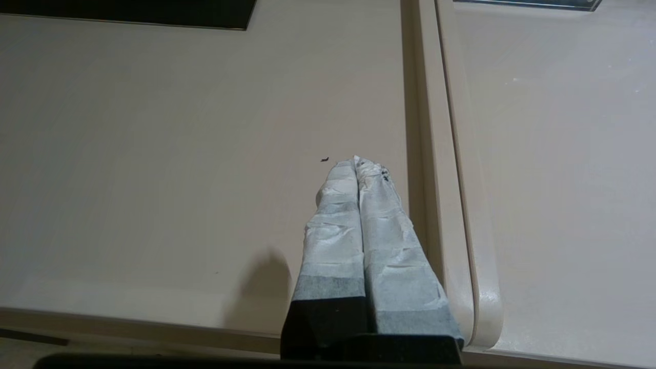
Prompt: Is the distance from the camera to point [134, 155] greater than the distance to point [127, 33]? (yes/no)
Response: No.

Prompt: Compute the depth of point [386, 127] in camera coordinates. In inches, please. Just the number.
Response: 10.0

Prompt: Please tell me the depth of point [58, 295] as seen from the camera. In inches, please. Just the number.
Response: 8.0

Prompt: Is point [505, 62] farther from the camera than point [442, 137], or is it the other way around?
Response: point [505, 62]

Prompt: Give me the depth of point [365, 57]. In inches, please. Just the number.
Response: 11.7

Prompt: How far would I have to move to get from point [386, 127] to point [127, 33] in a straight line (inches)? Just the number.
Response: 10.6

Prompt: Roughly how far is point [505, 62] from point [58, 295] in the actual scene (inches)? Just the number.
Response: 15.6

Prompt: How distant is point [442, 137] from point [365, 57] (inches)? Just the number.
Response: 4.8

